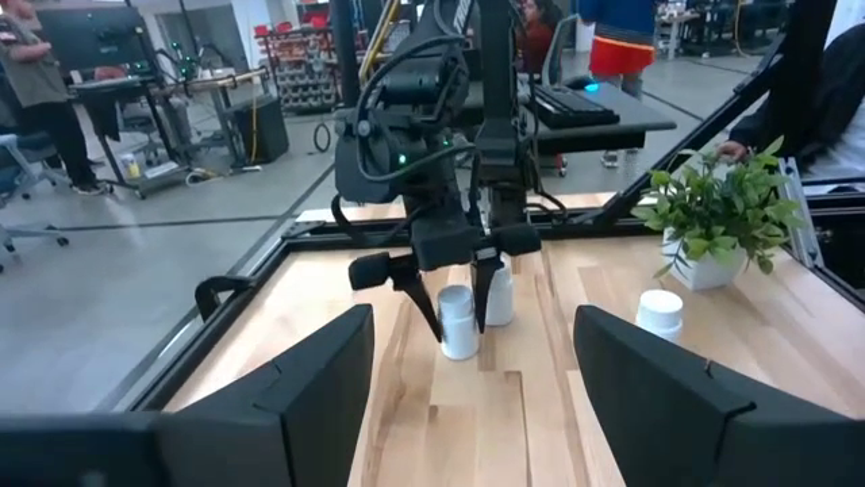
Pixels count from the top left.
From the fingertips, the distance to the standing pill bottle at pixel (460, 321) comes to 33.8 centimeters.
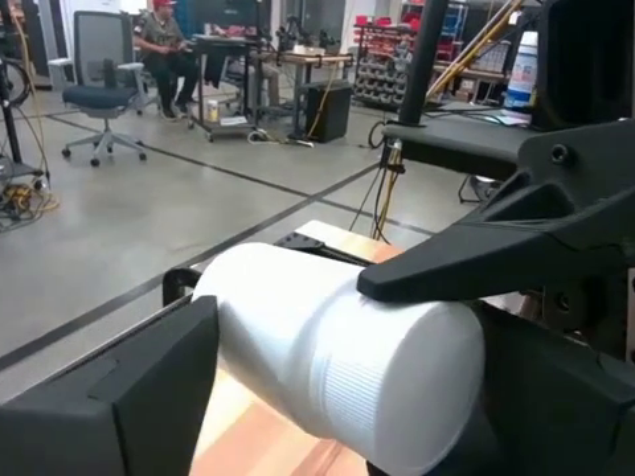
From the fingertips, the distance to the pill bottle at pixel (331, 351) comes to 2.8 centimeters.
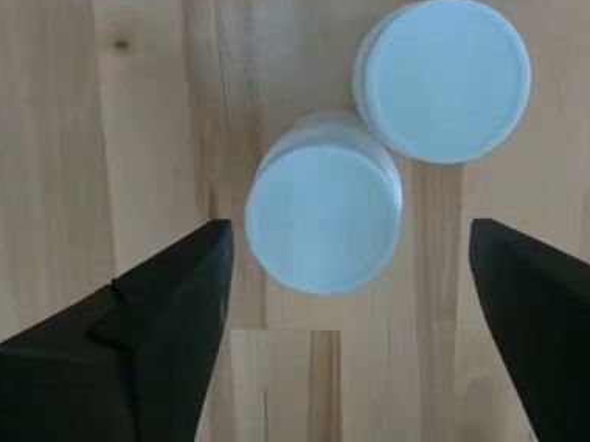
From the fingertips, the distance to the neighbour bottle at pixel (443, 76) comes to 4.0 centimeters.
